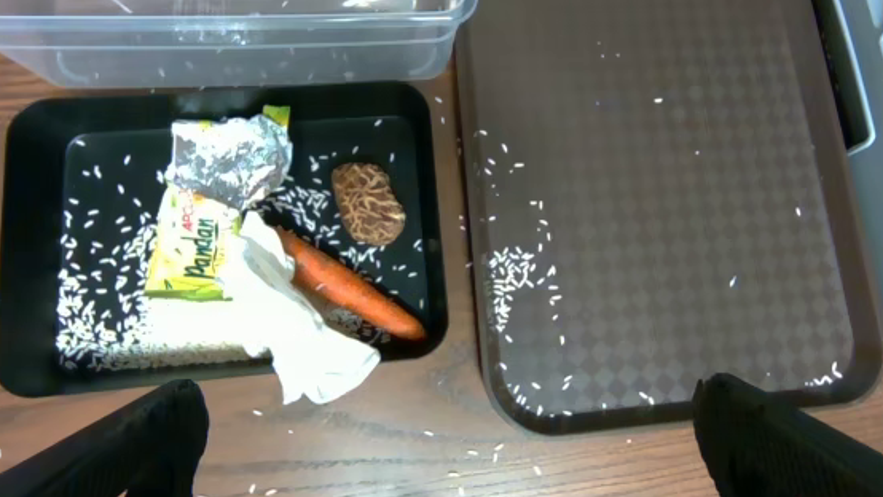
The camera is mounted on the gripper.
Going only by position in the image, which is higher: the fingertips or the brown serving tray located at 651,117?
the brown serving tray located at 651,117
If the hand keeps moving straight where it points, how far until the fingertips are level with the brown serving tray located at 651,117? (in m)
0.331 m
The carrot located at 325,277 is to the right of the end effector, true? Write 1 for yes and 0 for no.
0
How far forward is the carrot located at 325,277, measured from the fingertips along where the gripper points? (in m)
0.216 m
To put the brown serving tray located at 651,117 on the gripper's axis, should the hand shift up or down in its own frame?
down
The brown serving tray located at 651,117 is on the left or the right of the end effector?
right
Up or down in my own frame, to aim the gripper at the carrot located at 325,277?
down
